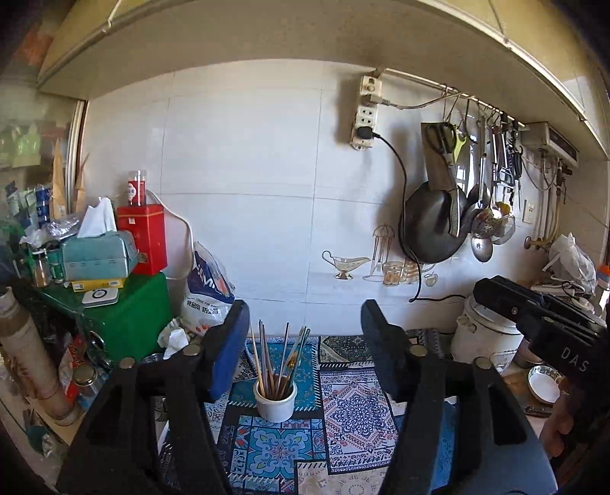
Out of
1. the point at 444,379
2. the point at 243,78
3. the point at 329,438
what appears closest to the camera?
the point at 444,379

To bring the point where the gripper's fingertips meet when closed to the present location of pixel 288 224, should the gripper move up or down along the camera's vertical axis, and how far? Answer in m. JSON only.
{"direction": "up", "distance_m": 0.089}

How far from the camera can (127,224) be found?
0.500 m

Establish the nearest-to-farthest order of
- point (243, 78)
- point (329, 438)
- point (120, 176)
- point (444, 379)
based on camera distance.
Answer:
point (444, 379), point (329, 438), point (243, 78), point (120, 176)

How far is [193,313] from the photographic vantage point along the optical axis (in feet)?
1.779

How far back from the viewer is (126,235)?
0.455 metres

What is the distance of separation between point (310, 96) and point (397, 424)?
84.1 centimetres

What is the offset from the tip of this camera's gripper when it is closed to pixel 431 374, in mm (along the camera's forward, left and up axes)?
(-66, -44, -11)

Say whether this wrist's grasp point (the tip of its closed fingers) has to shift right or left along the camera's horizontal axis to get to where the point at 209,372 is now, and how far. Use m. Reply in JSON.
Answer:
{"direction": "left", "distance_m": 0.035}

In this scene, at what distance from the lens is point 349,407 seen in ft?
1.549

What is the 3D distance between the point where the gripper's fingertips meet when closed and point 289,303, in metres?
0.547

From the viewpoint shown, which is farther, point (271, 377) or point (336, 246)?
point (336, 246)

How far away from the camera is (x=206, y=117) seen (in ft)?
1.711

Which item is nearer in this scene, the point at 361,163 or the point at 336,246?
the point at 361,163

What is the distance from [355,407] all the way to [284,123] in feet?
2.407

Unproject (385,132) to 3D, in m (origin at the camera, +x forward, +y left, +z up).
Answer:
(0.537, -0.207, 0.294)

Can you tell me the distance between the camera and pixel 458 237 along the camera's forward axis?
0.543 meters

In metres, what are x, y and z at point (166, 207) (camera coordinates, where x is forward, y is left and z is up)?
(0.579, 0.398, 0.109)

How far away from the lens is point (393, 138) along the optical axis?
54.1cm

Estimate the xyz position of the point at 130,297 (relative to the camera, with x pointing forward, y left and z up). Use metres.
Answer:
(0.423, 0.408, -0.122)

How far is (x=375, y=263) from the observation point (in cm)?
63.1

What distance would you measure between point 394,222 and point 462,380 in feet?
1.907

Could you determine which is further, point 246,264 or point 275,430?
point 246,264

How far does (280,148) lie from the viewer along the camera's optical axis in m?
0.550

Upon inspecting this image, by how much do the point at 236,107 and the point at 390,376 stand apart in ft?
2.099

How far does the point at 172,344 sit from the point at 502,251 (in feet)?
3.545

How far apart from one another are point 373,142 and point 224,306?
56.6cm
